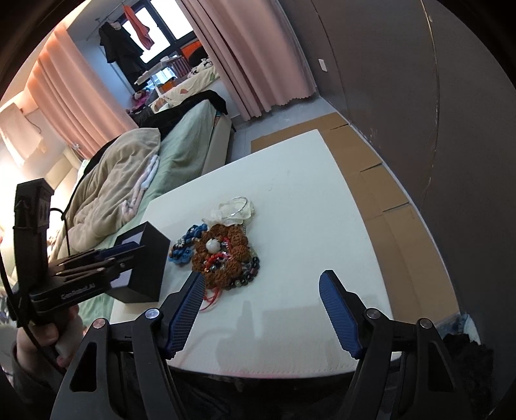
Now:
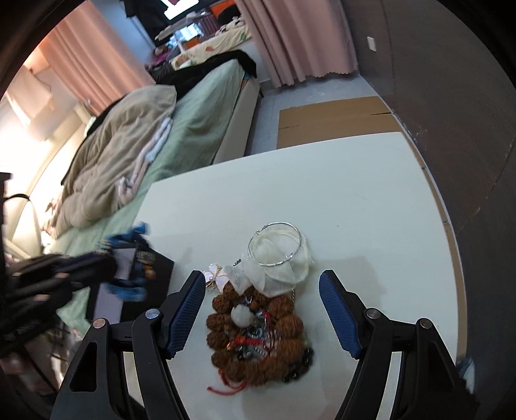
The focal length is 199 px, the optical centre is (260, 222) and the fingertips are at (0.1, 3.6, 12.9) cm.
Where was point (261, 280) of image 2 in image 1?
[222, 220]
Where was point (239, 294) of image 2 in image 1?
[210, 232]
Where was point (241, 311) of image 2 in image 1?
[211, 241]
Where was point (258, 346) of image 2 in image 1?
[223, 258]
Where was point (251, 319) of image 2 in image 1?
[218, 246]
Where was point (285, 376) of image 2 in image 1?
[242, 277]
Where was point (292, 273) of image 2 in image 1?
[240, 216]
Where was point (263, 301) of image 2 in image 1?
[224, 232]
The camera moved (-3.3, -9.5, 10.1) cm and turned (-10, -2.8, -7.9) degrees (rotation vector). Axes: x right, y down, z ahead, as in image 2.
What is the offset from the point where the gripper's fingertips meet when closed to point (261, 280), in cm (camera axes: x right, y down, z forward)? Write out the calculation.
Match in image 1: (222, 220)
Lens distortion: small
With the camera's turn undone = (222, 220) rotated by (10, 2.8, 7.9) degrees = (234, 180)
Shift in y = 180 − 280 = -100 px
Pixels from centre = 180 − 222 = -42 px
Depth = (focal length × move down − pixels from centre × move ahead) ÷ shift = (199 × (-9.5) − (-42) × 10.1) ÷ (-100) = (-1890.5 − (-424.2)) ÷ (-100) = -1466.3 ÷ (-100) = 14.7 cm
Right of the camera = (x − centre x) × depth ÷ focal length = (261 − 260) × 14.7 ÷ 199 = 0.1 cm
Down from the camera = (y − centre y) × depth ÷ focal length = (280 − 222) × 14.7 ÷ 199 = 4.3 cm
Offset = (right, down, depth) − fingertips = (0.1, 4.3, 14.7) − (0.1, 3.6, 12.9) = (0.0, 0.7, 1.8) cm
Between the fingers? no
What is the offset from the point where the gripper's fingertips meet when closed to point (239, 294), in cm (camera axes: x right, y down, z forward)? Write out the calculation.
Match in image 1: (210, 232)
Lens distortion: small
With the camera's turn undone = (210, 232) rotated by (10, 2.8, 7.9) degrees = (221, 191)
Shift in y = 191 − 294 = -103 px
Pixels from centre = 191 − 222 = -31 px
Depth = (focal length × move down − pixels from centre × move ahead) ÷ shift = (199 × (-9.5) − (-31) × 10.1) ÷ (-103) = (-1890.5 − (-313.1)) ÷ (-103) = -1577.4 ÷ (-103) = 15.3 cm
Right of the camera ≈ -1.7 cm
Down from the camera ≈ 5.9 cm
Offset = (right, down, depth) − fingertips = (-1.7, 5.9, 15.3) − (0.1, 3.6, 12.9) = (-1.8, 2.3, 2.4) cm
Between the fingers? no
